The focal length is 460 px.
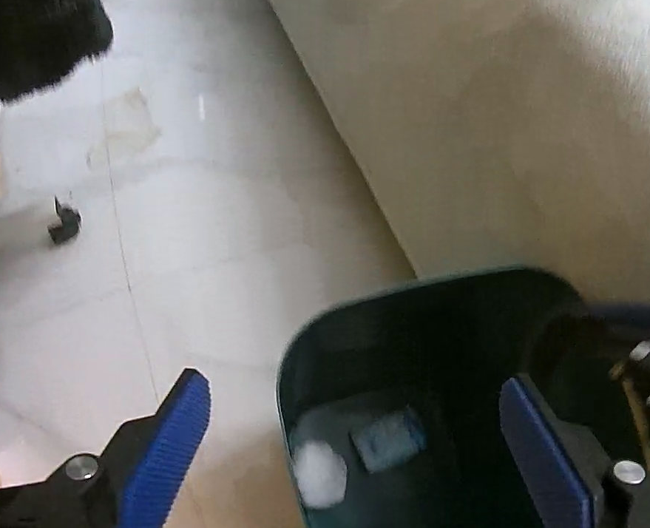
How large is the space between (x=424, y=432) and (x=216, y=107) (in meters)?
0.560

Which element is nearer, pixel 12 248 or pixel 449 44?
pixel 449 44

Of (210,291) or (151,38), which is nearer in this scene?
(210,291)

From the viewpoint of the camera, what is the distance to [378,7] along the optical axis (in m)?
0.412

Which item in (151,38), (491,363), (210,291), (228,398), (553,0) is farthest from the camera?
(151,38)

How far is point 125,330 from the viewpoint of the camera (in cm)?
50.7

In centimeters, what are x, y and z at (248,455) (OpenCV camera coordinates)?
(-8.6, 21.1, 46.5)

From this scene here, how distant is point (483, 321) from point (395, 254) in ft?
0.852

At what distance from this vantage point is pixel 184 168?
0.620 metres

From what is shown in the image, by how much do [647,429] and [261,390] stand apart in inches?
17.26

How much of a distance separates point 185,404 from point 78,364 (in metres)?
0.470

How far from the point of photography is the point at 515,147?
29.9cm

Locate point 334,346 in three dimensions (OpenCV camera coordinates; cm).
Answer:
(0.6, 5.6, 30.9)

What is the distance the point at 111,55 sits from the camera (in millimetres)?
716

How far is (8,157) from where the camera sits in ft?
1.937

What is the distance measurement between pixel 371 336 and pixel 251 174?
1.250 feet

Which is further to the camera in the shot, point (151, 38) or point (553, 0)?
point (151, 38)

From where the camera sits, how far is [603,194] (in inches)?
9.49

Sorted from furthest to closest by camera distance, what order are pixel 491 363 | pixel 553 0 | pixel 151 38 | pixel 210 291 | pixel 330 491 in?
pixel 151 38
pixel 210 291
pixel 330 491
pixel 491 363
pixel 553 0

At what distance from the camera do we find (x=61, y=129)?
62.8cm

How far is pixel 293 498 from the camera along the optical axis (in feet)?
1.478

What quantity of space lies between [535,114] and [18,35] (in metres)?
0.379

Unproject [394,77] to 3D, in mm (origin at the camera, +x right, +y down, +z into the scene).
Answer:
(67, -184, 418)
